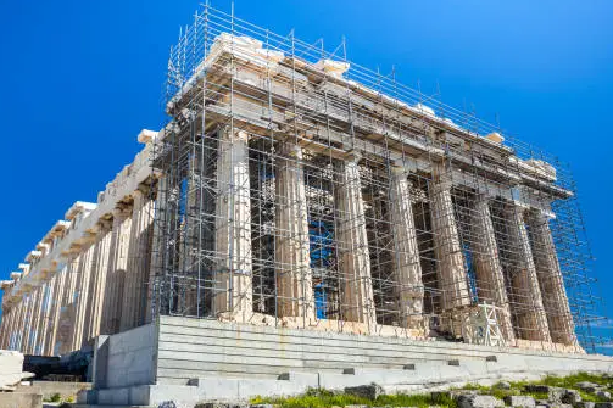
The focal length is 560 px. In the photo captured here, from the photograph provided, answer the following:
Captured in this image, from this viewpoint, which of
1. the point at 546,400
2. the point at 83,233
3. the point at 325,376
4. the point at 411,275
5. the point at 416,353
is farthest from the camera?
the point at 83,233

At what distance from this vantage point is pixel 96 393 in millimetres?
17297

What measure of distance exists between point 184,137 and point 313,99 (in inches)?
265

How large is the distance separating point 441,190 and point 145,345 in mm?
20627

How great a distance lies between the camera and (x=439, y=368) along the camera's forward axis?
20.1 m

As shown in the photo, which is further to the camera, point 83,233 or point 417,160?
point 83,233

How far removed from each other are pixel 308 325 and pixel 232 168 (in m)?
7.40

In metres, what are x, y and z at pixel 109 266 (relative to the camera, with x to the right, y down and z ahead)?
(-11.67, 3.67, 32.65)

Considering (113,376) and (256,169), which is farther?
(256,169)

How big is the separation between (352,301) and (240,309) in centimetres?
632

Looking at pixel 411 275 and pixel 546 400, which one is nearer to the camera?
pixel 546 400

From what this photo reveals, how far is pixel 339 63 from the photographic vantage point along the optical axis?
30194 mm

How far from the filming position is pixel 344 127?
94.8ft

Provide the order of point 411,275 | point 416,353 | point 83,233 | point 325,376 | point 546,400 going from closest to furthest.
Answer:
1. point 546,400
2. point 325,376
3. point 416,353
4. point 411,275
5. point 83,233

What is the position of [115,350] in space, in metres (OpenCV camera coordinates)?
(-6.55, 5.00, 18.91)

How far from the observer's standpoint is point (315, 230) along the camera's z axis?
119 feet

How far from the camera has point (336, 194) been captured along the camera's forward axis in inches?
1132

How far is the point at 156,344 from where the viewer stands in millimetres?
16525

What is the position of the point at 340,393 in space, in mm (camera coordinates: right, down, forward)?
(935, 5231, 15419)

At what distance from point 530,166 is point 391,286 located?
1527 centimetres

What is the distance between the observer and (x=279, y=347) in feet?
63.0

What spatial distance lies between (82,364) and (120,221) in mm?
10859

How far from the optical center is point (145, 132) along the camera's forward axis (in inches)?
1217
